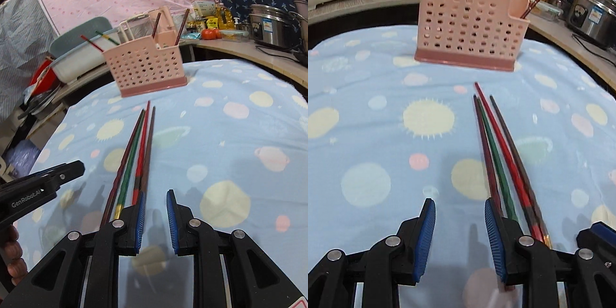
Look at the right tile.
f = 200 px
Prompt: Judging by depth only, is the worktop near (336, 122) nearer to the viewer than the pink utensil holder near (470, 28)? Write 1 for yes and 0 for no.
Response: 1

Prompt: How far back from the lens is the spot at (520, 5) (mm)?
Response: Maybe 279 millimetres.

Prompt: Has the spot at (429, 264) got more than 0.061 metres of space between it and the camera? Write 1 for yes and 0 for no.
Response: 1

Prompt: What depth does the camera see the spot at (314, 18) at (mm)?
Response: Depth: 325 millimetres.

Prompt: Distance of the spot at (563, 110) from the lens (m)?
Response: It's 0.294 metres away.

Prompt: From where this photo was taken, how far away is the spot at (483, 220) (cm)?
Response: Roughly 16.7 centimetres from the viewpoint.

